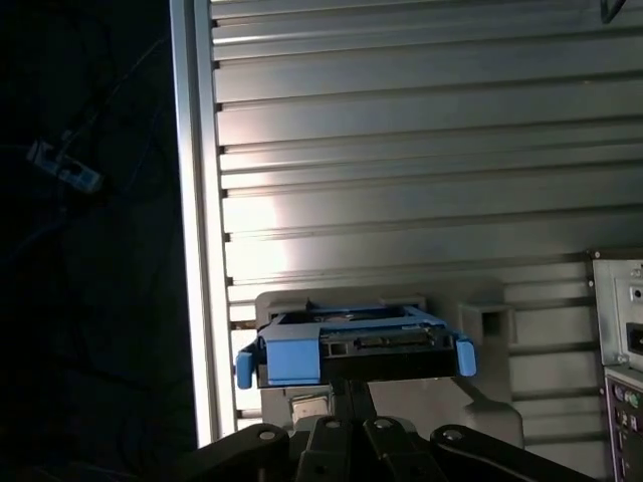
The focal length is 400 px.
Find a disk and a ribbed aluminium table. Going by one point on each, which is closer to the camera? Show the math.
Disk: pixel (382, 346), depth ~ 19.9 cm
Ribbed aluminium table: pixel (402, 151), depth ~ 35.6 cm
Compare the depths: 19.9 < 35.6
Closer: disk
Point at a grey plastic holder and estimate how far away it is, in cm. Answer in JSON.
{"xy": [487, 321], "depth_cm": 33.2}
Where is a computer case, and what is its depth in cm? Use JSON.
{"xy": [618, 342], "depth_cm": 33.2}
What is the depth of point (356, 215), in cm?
35.6
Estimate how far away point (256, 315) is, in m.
0.347
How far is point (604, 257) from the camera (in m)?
0.326
